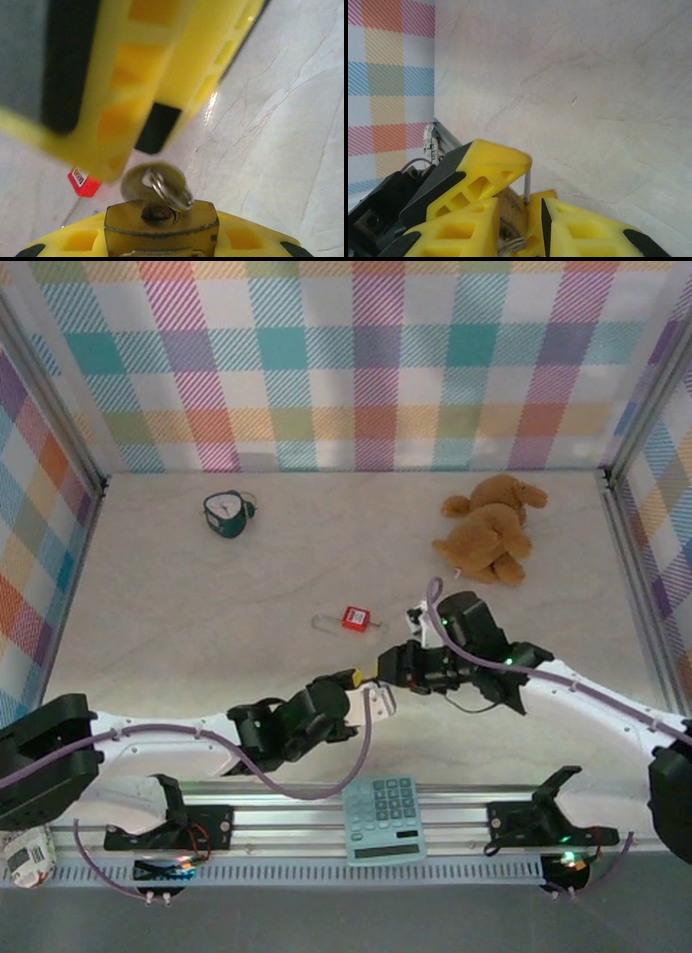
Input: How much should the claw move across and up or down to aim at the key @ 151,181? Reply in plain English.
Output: In the plane perpendicular to the gripper's axis, the tool must move to align with the key @ 151,181 by 3 millimetres left and 30 millimetres up.
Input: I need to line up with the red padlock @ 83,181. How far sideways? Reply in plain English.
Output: To be in line with the red padlock @ 83,181, the fingertips should slide 87 millimetres left.
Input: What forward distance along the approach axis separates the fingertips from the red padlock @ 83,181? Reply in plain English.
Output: The forward distance from the fingertips along the gripper's pointing direction to the red padlock @ 83,181 is 137 millimetres.
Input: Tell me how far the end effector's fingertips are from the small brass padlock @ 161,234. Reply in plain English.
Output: The distance separating the small brass padlock @ 161,234 from the fingertips is 34 millimetres.
